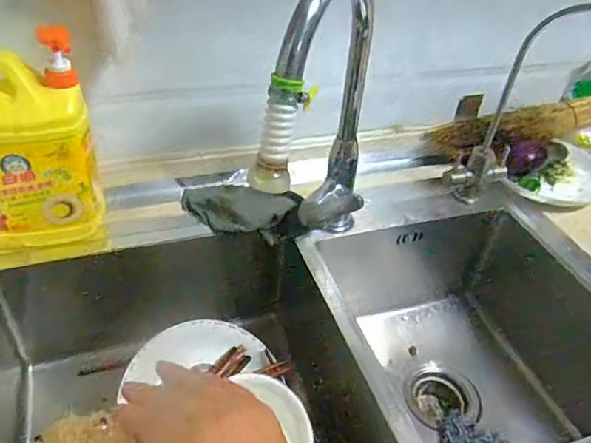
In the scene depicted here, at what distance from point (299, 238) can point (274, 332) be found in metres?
0.127

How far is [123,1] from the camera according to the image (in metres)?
0.551

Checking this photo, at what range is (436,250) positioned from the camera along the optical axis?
905mm

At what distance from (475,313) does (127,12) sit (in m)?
0.695

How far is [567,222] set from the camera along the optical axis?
1068mm

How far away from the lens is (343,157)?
2.189ft

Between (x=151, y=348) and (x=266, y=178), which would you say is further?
(x=151, y=348)

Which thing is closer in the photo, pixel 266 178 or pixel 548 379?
pixel 266 178

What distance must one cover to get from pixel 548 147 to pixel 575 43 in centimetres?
20.5

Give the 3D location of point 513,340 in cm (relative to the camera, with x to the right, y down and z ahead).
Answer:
(34.0, 18.5, 81.5)

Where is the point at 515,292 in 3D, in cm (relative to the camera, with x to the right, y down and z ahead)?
(33.6, 10.7, 79.5)

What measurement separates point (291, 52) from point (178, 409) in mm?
292

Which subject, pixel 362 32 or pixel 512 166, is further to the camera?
pixel 512 166

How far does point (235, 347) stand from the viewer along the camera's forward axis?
0.668 metres

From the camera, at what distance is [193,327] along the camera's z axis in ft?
2.134

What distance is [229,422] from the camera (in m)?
0.346

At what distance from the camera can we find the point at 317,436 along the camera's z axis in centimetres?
62.4

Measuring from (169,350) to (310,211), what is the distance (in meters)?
0.246

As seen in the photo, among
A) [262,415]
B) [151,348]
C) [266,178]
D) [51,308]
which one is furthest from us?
[51,308]

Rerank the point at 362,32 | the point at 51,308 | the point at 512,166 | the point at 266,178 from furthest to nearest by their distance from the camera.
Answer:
the point at 512,166 > the point at 51,308 > the point at 362,32 > the point at 266,178

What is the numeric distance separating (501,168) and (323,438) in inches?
18.43

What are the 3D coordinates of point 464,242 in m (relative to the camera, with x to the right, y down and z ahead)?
(0.279, 0.033, 0.857)

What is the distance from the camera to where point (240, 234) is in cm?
70.1
